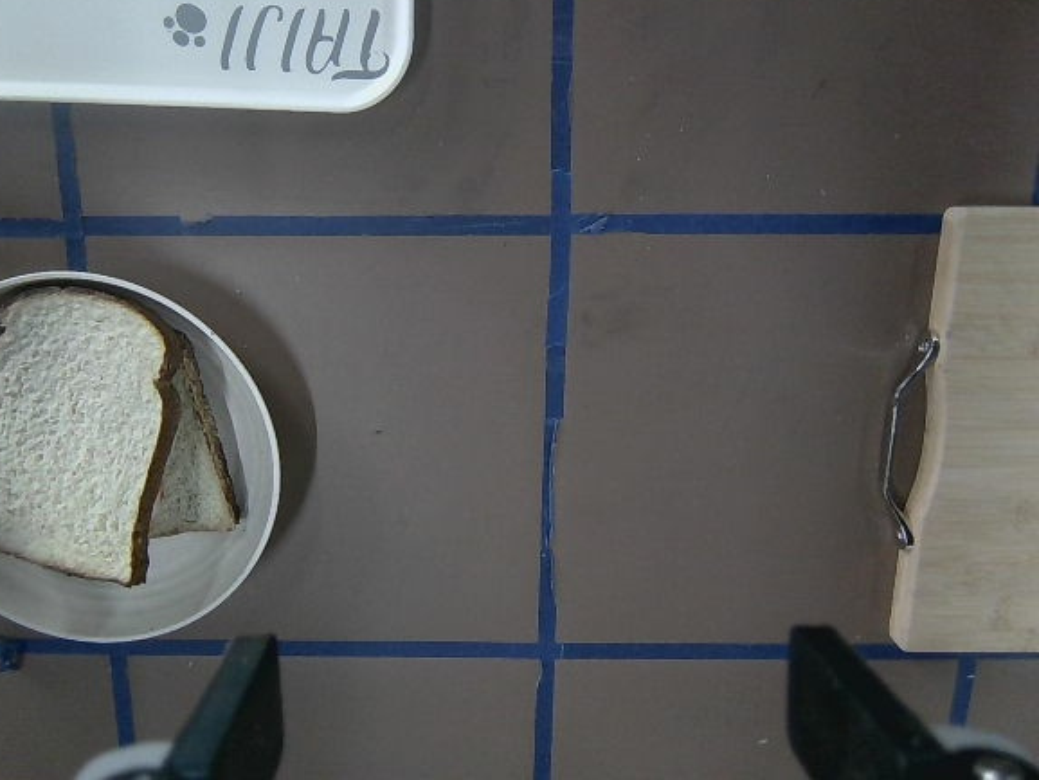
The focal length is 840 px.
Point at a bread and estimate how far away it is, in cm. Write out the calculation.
Location: (85, 397)
Endpoints: (64, 570), (147, 312)
Size in pixels = √((147 - 64)² + (570 - 312)²) = 271 px
True size ≈ 13.0 cm
Distance = focal length · true size / size in pixels = 840 · 13.0 / 271 = 40.3 cm
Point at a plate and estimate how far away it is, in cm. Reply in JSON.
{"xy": [197, 571], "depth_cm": 45.2}
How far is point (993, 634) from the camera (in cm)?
44.8
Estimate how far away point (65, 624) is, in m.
0.45
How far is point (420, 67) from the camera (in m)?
0.40
